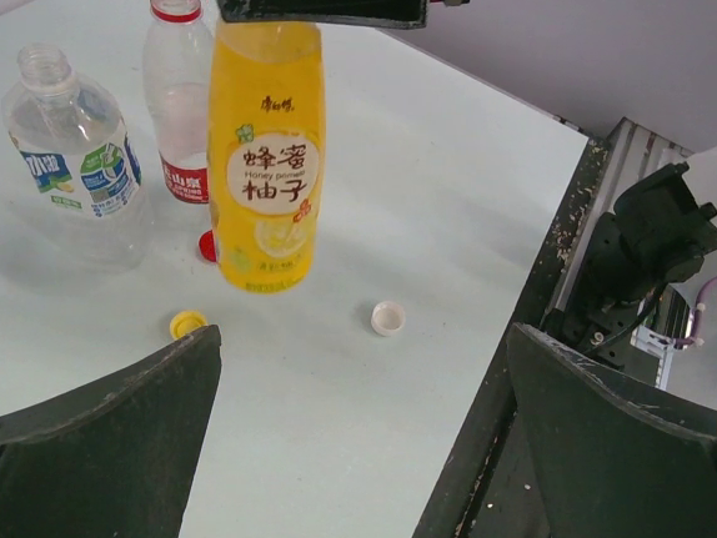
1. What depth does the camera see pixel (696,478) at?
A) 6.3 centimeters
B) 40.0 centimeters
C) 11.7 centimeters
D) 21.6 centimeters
A) 6.3 centimeters
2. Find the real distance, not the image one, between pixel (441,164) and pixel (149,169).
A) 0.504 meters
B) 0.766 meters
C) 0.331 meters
C) 0.331 meters
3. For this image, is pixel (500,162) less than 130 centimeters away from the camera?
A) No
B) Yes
B) Yes
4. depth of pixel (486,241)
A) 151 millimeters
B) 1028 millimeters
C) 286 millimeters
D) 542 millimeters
D) 542 millimeters
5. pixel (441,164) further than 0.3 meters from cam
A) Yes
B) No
A) Yes
